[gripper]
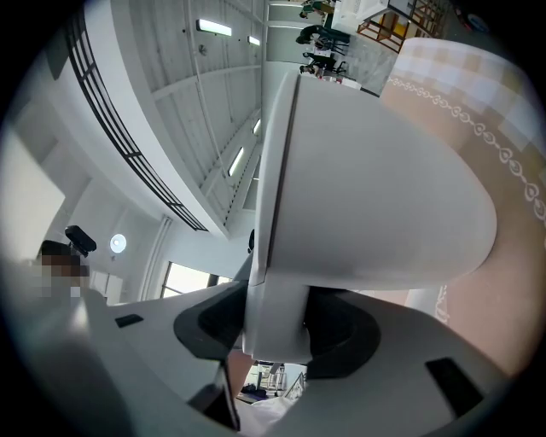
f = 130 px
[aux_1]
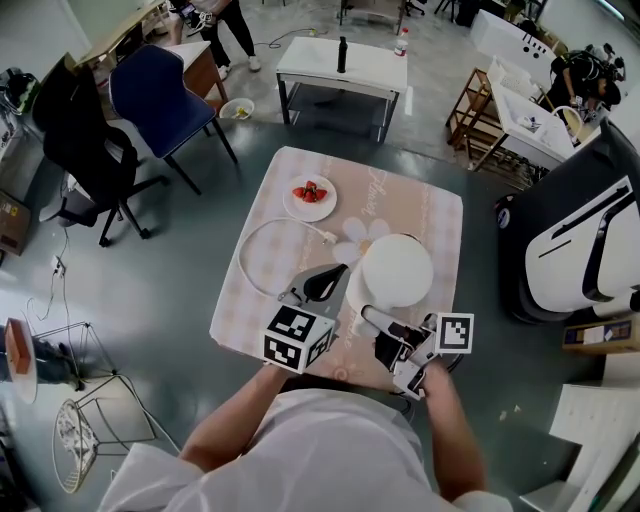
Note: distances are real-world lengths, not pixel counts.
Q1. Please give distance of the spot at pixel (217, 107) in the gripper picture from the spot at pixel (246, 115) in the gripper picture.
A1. roughly 210 centimeters

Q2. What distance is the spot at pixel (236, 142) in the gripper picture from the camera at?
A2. roughly 365 centimeters

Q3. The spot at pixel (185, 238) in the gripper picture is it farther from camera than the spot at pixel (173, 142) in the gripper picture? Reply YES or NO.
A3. YES

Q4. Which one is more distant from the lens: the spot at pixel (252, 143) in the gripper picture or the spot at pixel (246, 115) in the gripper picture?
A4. the spot at pixel (252, 143) in the gripper picture

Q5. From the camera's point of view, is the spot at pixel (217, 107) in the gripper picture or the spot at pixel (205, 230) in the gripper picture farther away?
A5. the spot at pixel (205, 230) in the gripper picture

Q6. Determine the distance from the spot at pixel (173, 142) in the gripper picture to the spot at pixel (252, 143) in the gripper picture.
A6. roughly 417 centimeters

